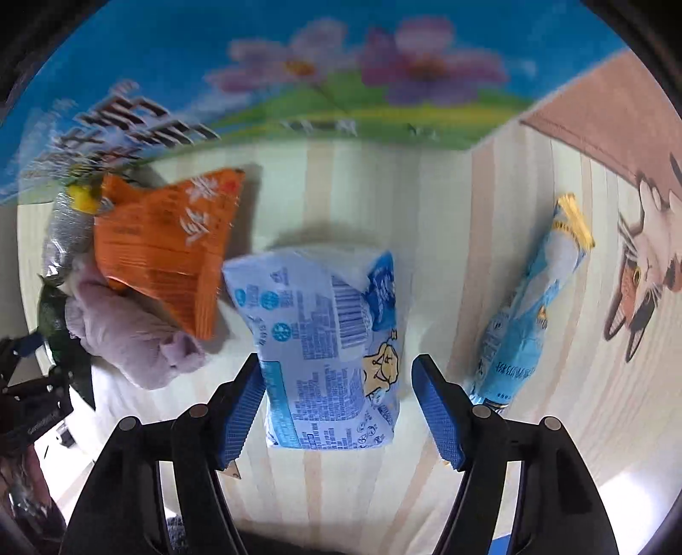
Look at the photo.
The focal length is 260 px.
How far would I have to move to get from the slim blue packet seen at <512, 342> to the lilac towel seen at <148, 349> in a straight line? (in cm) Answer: 19.1
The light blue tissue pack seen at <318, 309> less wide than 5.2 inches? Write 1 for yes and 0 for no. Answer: 1
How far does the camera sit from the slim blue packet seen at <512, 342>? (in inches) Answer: 4.0
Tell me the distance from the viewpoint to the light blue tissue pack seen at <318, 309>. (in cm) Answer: 8.8
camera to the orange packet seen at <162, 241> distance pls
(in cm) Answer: 9.4
